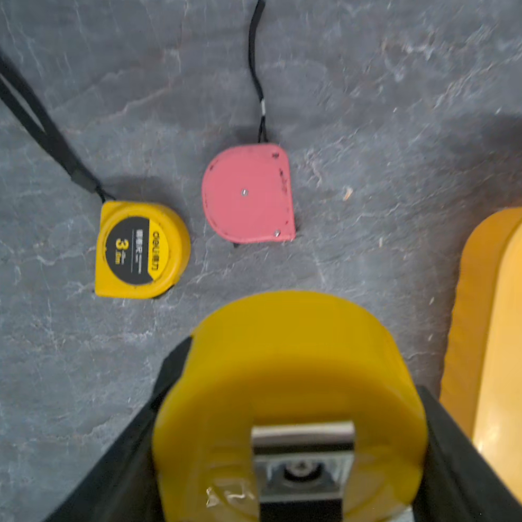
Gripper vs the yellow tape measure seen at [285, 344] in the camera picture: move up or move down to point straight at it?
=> Up
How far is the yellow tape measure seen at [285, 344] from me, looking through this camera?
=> 6.8 centimetres
